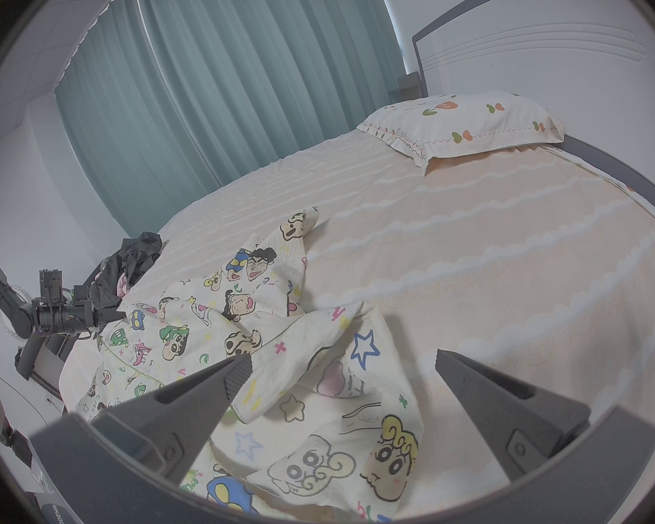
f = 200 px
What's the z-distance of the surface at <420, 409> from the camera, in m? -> Depth: 0.095 metres.
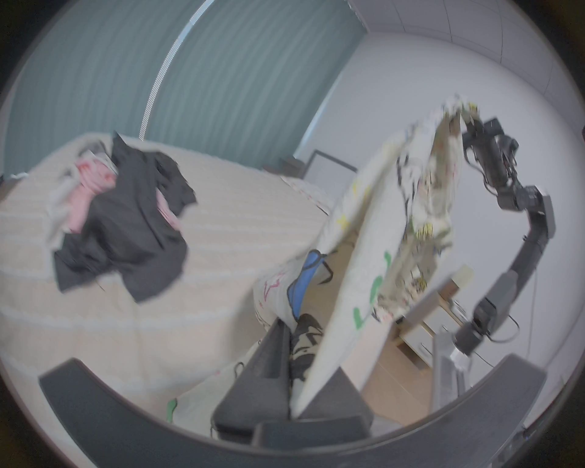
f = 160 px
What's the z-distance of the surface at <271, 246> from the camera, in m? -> Depth: 0.453 metres.
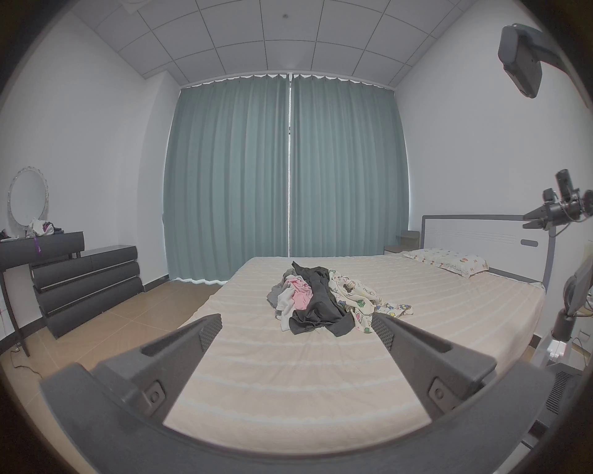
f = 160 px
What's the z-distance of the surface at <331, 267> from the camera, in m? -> Depth: 1.220 metres.
